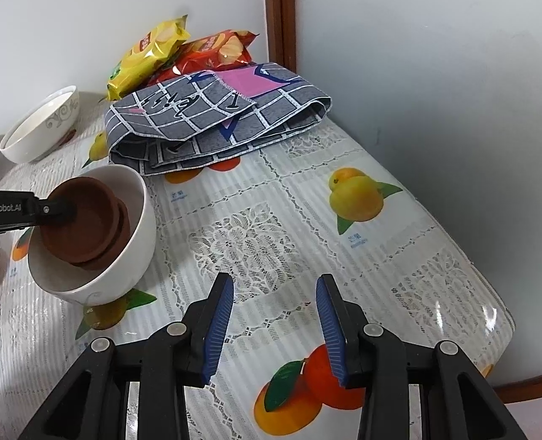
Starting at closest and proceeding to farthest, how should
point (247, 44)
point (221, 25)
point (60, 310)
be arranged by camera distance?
point (60, 310) < point (247, 44) < point (221, 25)

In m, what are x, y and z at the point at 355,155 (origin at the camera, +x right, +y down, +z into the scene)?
(0.092, -0.071, 0.267)

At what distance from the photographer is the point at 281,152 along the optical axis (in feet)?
0.90

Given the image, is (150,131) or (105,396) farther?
(150,131)

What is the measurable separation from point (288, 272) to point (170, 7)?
1.815 feet

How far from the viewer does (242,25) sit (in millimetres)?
470

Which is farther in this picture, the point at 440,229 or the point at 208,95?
the point at 208,95

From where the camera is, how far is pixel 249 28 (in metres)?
0.48

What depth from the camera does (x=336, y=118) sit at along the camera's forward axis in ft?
1.63

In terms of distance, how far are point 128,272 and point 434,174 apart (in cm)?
38.7

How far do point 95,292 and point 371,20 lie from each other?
46.4 centimetres

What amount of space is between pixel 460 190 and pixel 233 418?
1.197ft

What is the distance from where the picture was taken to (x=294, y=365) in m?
0.15

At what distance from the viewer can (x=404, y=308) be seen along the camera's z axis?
0.553 ft

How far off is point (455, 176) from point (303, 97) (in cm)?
23.0

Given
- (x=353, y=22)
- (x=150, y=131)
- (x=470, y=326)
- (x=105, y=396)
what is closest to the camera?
(x=105, y=396)

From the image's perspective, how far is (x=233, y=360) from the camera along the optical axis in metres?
0.16

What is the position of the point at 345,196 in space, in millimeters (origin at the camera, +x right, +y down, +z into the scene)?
(70, -22, 235)

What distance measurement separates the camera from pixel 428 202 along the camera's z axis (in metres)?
0.35

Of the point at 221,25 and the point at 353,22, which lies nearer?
the point at 353,22

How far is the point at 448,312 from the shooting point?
16.1 centimetres

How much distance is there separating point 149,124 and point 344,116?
367 mm

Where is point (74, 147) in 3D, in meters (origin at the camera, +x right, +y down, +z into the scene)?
(-0.314, -0.113, 0.315)
